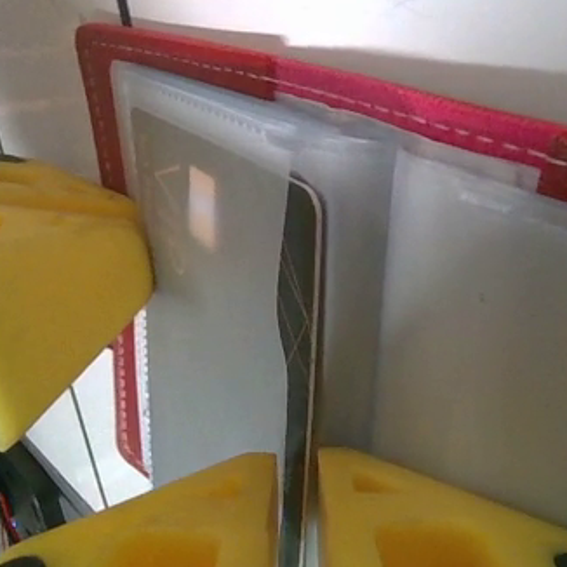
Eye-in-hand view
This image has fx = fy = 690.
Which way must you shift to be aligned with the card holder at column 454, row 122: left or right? right
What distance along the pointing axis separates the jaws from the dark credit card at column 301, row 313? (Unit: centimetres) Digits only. 0.9
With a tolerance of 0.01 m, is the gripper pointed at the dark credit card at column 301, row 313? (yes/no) no
